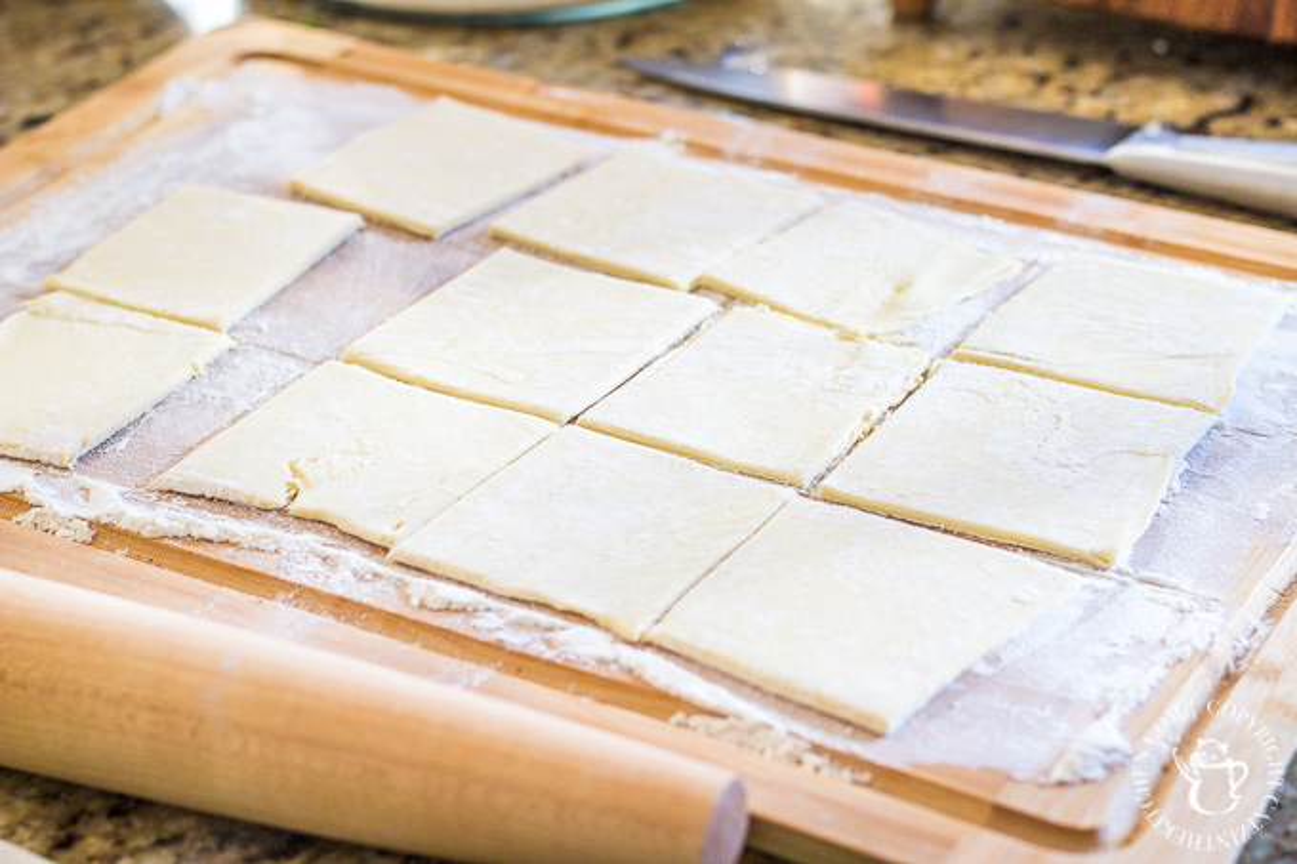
Where along the depth axis is the cut dough square at (857, 611), counting from the camera? Tell me briefly. 0.607 m, roughly.
Where along the depth axis is the knife, counting from the camera? Tell me briefly. 0.864 m, roughly.
Where along the depth axis is the spot at (1214, 735), counting from the camera? Tell me briefly. 0.573 m, roughly.
Where along the depth axis is the spot at (769, 187), counting from the camera? Tell me briefly. 0.825 m, roughly.
Where along the depth axis is the spot at (994, 386), counting from the camera? Tell me briefly. 0.698 m, roughly.
Where along the depth axis is the spot at (533, 252), counting from the camera? Tell me briefly. 0.801 m, roughly.
